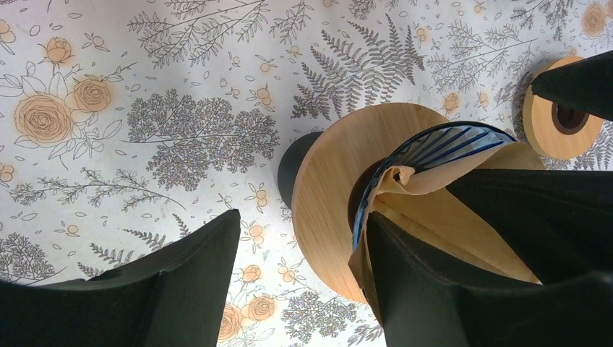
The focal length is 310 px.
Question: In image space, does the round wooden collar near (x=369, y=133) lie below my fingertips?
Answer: no

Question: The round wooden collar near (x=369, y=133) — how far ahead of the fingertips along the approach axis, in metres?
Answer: 0.045

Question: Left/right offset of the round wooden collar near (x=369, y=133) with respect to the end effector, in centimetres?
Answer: right 3.5

